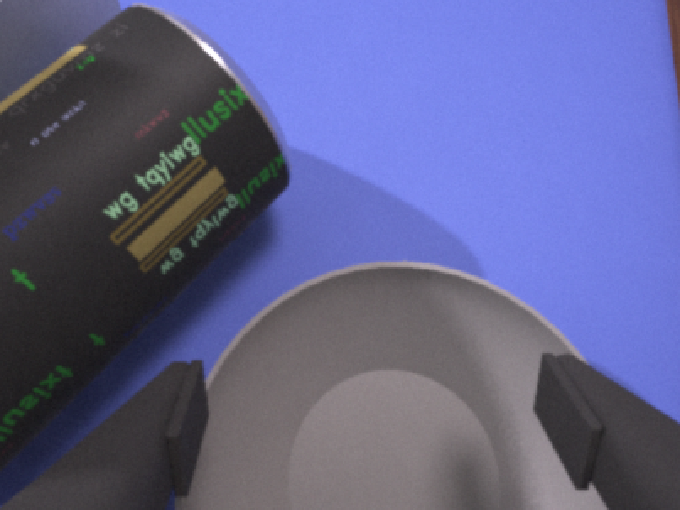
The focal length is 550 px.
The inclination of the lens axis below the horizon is 70 deg.
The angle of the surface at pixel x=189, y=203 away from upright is 34 deg.
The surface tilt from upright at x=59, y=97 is 79 deg.
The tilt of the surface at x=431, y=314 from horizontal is 46 deg.
